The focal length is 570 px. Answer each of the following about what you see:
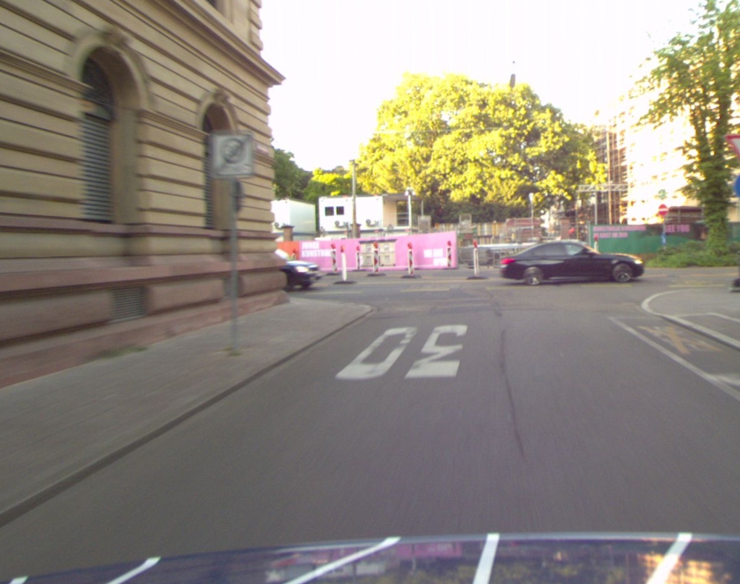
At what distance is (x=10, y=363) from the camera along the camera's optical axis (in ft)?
24.1

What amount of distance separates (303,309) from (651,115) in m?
17.0

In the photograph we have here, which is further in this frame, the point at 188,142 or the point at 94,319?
the point at 188,142

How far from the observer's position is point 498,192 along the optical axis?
5423cm

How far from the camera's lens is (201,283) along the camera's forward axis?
11.4m

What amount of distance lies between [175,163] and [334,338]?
13.6 feet

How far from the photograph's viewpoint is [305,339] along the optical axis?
425 inches

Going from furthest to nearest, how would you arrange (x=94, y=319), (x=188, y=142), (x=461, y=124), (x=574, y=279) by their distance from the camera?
(x=461, y=124) → (x=574, y=279) → (x=188, y=142) → (x=94, y=319)

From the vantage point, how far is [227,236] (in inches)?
517

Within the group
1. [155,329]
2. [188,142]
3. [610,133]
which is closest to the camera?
[155,329]

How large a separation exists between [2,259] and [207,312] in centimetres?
447

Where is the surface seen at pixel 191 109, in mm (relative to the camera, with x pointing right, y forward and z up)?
(-3123, 11343, 3440)

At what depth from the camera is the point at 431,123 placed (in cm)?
5443

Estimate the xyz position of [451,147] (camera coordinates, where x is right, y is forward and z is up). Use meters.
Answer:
(9.30, 59.66, 15.57)

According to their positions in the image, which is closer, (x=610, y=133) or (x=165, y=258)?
(x=165, y=258)

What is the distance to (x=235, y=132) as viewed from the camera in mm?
12985

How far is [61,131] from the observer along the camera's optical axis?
27.2 feet

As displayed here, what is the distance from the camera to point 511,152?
53.5 m

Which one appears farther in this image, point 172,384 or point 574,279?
point 574,279

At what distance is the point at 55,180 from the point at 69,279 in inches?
50.2

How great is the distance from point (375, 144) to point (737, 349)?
60.1m

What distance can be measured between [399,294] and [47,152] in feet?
38.0

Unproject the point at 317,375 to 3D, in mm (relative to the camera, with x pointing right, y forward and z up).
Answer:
(-567, 7915, -1076)
